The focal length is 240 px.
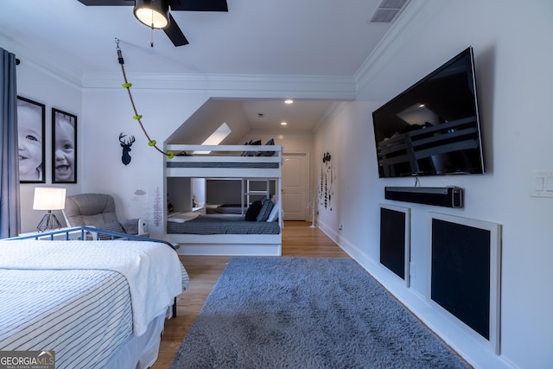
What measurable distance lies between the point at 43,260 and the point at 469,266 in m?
2.32

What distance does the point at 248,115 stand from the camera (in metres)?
5.31

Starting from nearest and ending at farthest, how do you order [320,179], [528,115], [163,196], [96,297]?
1. [96,297]
2. [528,115]
3. [163,196]
4. [320,179]

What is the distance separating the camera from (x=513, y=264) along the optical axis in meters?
1.20

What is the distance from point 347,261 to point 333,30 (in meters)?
2.76

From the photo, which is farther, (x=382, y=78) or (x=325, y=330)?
(x=382, y=78)

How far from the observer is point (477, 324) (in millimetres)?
1360

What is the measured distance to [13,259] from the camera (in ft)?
3.96

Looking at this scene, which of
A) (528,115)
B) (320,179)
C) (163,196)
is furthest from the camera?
(320,179)

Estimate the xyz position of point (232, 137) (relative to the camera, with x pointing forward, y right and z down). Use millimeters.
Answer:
(6066, -1125, -1180)

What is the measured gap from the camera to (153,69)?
3188mm

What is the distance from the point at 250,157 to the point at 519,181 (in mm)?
2849

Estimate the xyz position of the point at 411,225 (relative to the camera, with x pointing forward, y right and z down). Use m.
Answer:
(2.06, 1.16, 0.35)

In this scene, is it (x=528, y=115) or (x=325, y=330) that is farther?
(x=325, y=330)

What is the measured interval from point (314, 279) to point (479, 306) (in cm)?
158

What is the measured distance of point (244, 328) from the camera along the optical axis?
178 centimetres

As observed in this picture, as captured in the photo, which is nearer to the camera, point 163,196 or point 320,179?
point 163,196

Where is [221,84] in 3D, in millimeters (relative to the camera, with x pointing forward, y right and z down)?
(3381, -773, -1413)

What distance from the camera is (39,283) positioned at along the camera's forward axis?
0.99m

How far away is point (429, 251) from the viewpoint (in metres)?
1.76

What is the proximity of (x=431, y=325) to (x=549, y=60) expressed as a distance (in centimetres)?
178

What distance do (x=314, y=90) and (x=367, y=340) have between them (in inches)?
117

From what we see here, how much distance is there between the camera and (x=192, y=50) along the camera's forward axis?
2674mm
